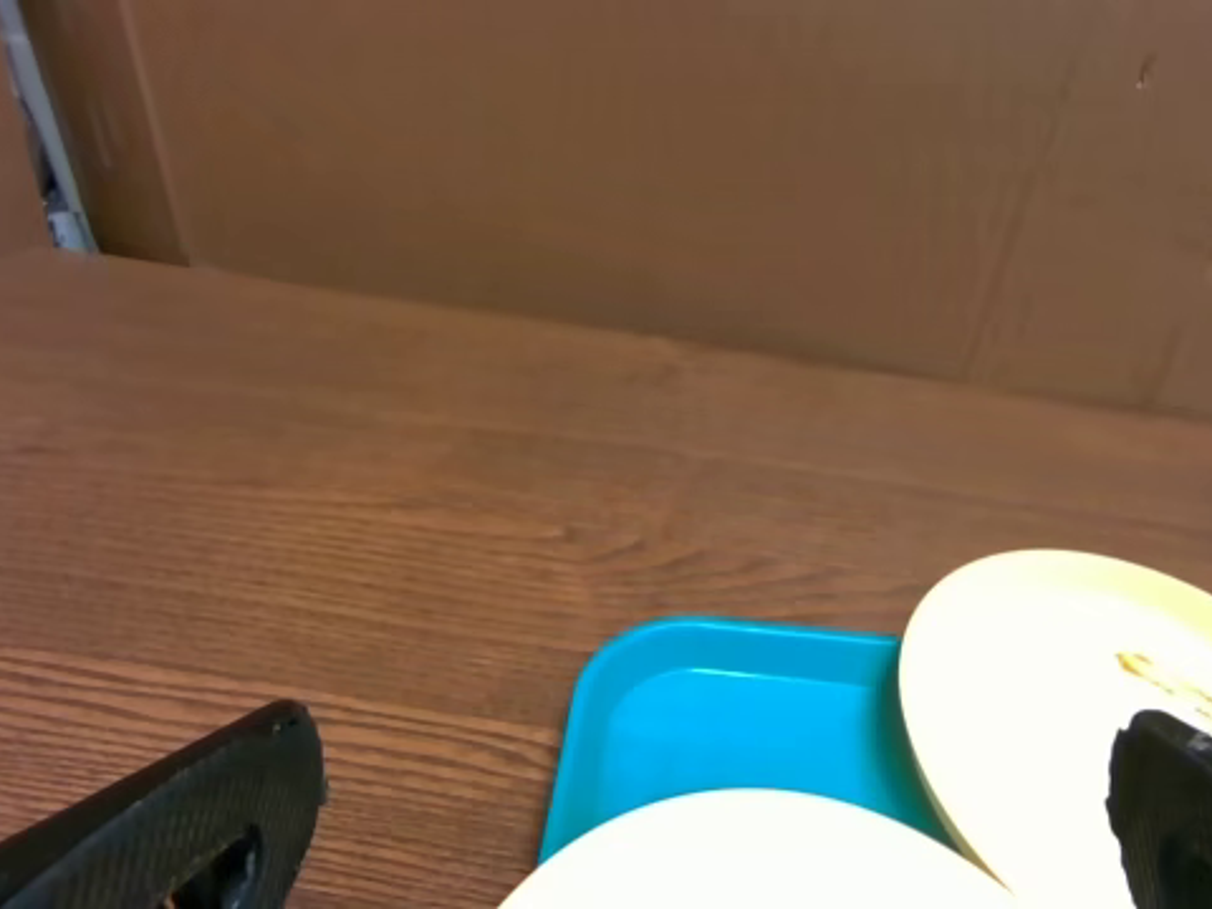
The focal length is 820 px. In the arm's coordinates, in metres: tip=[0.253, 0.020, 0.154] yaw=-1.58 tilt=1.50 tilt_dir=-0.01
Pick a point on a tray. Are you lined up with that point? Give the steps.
Tray: at (693, 736)
Going straight down, the gripper lands: below the image
Gap right in the image ≈ 0.014 m
Gap up in the image ≈ 0.143 m
Image right, in the arm's axes = (cos(yaw), sin(yaw)) = (cos(-1.58), sin(-1.58)) = (-0.009, -1.000)
Image up, in the arm's axes = (-sin(yaw), cos(yaw)) = (1.000, -0.009)
Move = gap right × image right + gap up × image up = 0.014 × (-0.009, -1.000) + 0.143 × (1.000, -0.009) = (0.143, -0.015) m
Goal = tip + move = (0.253, 0.020) + (0.143, -0.015) = (0.396, 0.005) m
Length of the move = √(0.143² + (-0.015)²) = 0.144 m
Lined up (within 0.02 m)? 0.144 ≥ 0.02, so no
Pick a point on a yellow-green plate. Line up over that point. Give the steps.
Yellow-green plate: at (1094, 695)
Going straight down, the gripper lands: below the image
Gap right in the image ≈ 0.170 m
Gap up in the image ≈ 0.167 m
Image right, in the arm's axes = (cos(yaw), sin(yaw)) = (cos(-1.58), sin(-1.58)) = (-0.009, -1.000)
Image up, in the arm's axes = (-sin(yaw), cos(yaw)) = (1.000, -0.009)
Move = gap right × image right + gap up × image up = 0.170 × (-0.009, -1.000) + 0.167 × (1.000, -0.009) = (0.165, -0.172) m
Goal = tip + move = (0.253, 0.020) + (0.165, -0.172) = (0.418, -0.152) m
Length of the move = √(0.165² + (-0.172)²) = 0.238 m
Lined up before the move (within 0.02 m)? 0.238 ≥ 0.02, so no
